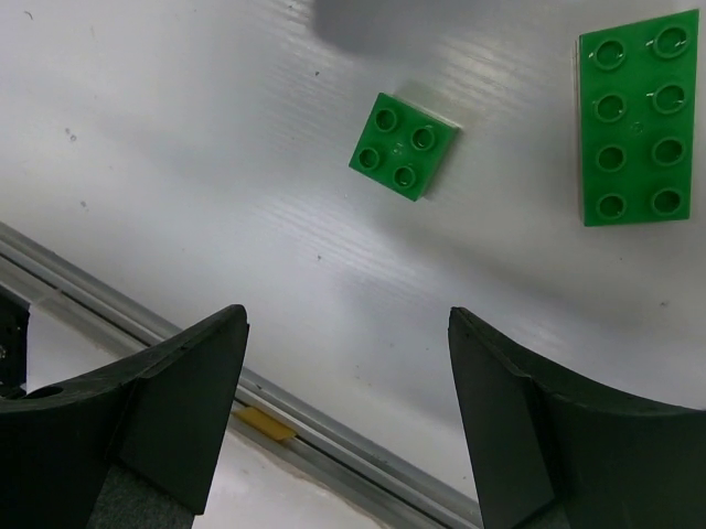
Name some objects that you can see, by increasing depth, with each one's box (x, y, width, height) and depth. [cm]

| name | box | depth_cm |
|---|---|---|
| green toy brick | [578, 10, 121, 216] | 13.4 |
| green toy brick | [349, 94, 108, 107] | 16.7 |

